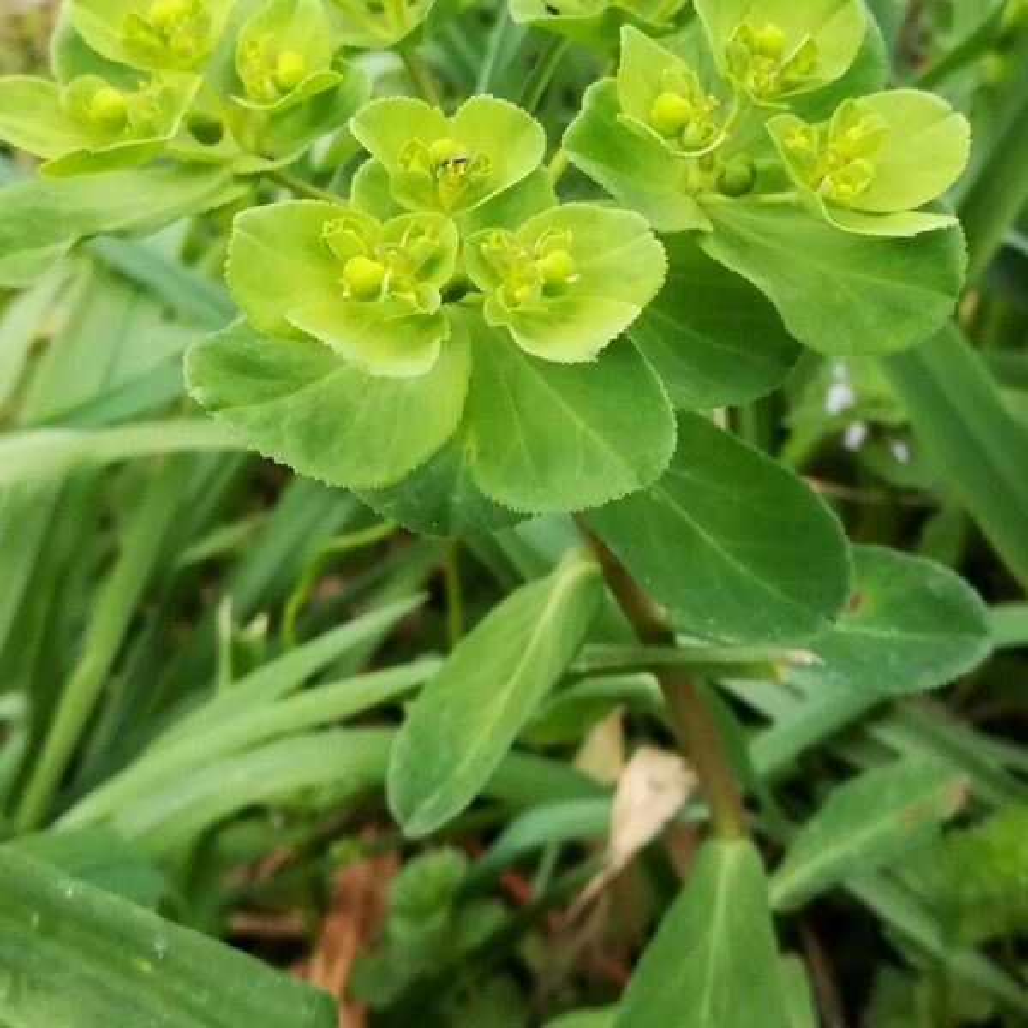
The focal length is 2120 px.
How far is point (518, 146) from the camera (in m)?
0.12
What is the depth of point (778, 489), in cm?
14.0
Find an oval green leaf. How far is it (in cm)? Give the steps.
Location: (326, 405)
Edge pixels: (189, 377), (453, 432)
Apparent size = √((453 - 189)² + (432 - 377)²) = 270 px
Real size ≈ 1.5 cm
Distance = focal length × real size / apparent size = 2120 × 1.5 / 270 = 11.8 cm
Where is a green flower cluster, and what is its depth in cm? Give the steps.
Location: (444, 247)
Edge pixels: (232, 251), (657, 244)
Apparent size = √((657 - 232)² + (251 - 244)²) = 425 px
Real size ≈ 2.4 cm
Distance = focal length × real size / apparent size = 2120 × 2.4 / 425 = 12.0 cm
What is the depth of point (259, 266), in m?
0.12
